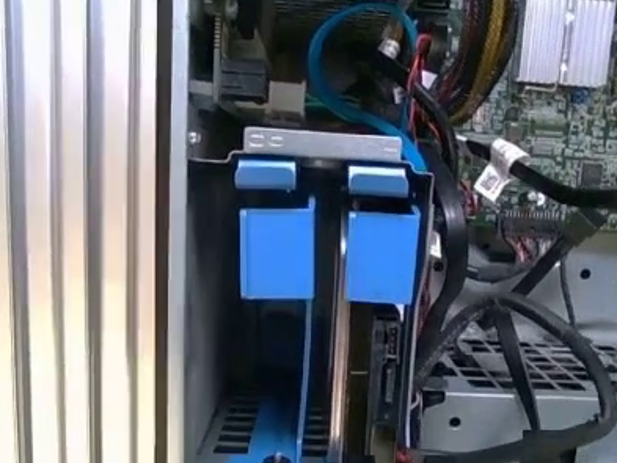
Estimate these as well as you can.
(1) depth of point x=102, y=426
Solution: 34.4 centimetres.
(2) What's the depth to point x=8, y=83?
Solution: 32.8 centimetres.
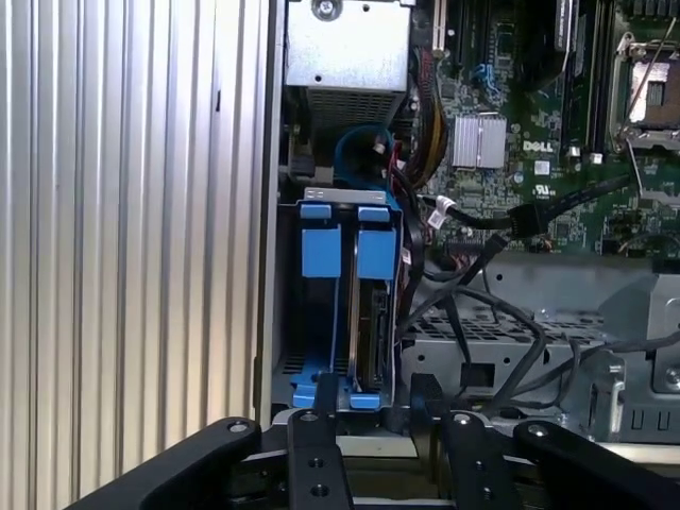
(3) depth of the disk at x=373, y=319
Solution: 23.5 centimetres.
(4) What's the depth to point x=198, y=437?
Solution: 10.1 centimetres.
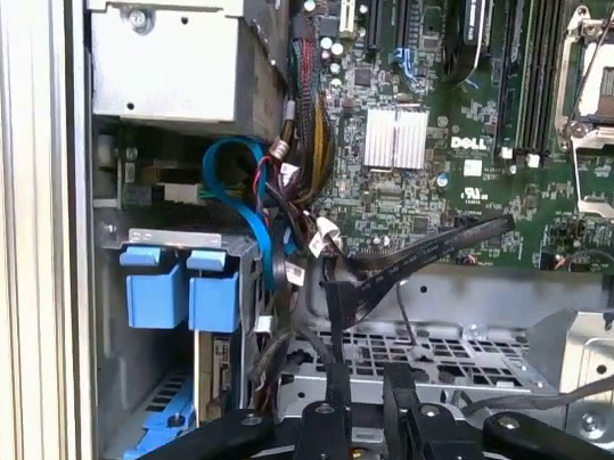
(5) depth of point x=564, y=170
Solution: 32.6 centimetres.
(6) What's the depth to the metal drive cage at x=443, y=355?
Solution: 32.0 centimetres.
